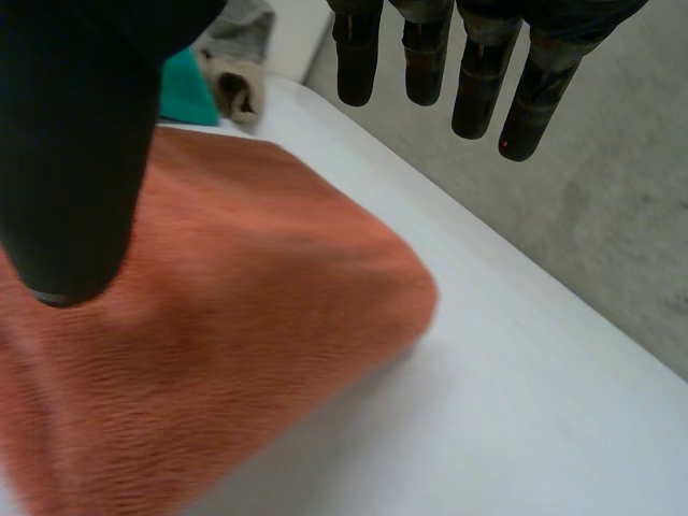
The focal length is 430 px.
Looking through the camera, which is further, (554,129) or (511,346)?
(554,129)

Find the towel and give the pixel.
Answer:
[215,321]

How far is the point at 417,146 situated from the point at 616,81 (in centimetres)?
30.6

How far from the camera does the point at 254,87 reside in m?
0.441

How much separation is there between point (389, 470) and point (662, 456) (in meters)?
0.270

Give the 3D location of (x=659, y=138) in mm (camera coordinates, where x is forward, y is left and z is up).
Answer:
(527, -401, 146)

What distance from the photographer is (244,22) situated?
64.6cm

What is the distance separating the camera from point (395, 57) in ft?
2.553

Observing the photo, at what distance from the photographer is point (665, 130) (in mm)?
522

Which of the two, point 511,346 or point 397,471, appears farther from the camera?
point 511,346

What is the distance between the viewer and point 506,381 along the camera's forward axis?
0.306m

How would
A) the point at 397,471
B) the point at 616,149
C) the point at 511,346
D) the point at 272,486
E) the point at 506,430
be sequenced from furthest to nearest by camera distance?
the point at 616,149 → the point at 511,346 → the point at 506,430 → the point at 397,471 → the point at 272,486

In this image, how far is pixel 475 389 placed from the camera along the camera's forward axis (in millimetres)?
279

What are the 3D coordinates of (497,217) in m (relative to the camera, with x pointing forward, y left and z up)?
(0.668, -0.248, 0.058)

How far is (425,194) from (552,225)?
0.189 meters

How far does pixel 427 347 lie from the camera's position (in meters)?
0.293

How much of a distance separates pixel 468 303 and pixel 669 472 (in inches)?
7.40

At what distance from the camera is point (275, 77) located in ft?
2.750

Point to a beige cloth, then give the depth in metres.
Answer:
(242, 92), 0.442 metres
